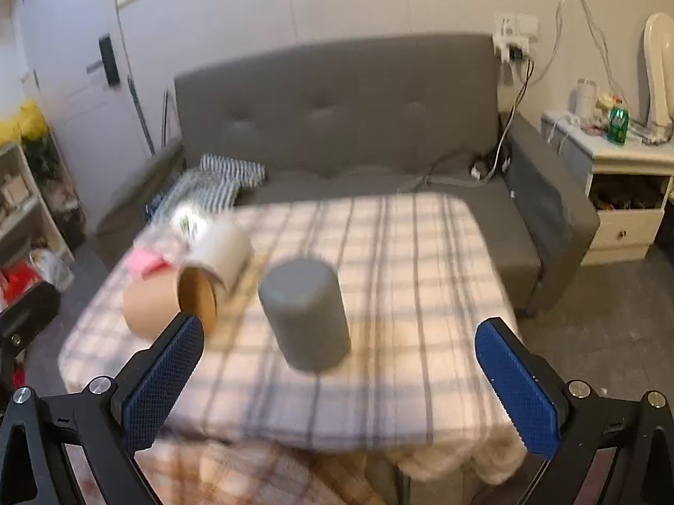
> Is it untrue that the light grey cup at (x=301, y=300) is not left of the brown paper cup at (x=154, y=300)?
no
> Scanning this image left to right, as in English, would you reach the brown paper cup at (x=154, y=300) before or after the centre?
before
